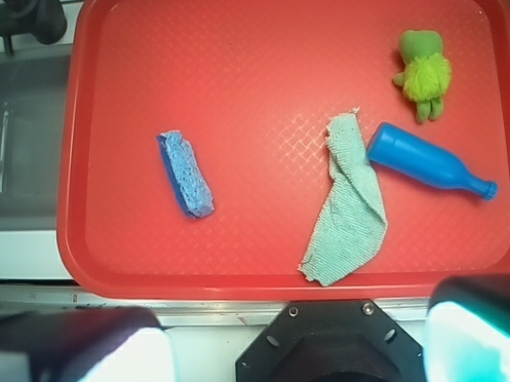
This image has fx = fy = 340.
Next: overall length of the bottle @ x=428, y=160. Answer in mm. Approximately 112 mm.
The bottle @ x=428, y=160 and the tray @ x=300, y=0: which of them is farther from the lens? The tray.
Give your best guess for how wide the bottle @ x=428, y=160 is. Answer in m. Approximately 0.032 m.
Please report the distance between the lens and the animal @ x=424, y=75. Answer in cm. Approximately 27.4 cm.
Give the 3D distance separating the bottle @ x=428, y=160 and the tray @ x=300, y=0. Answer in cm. Approximately 18.8 cm.
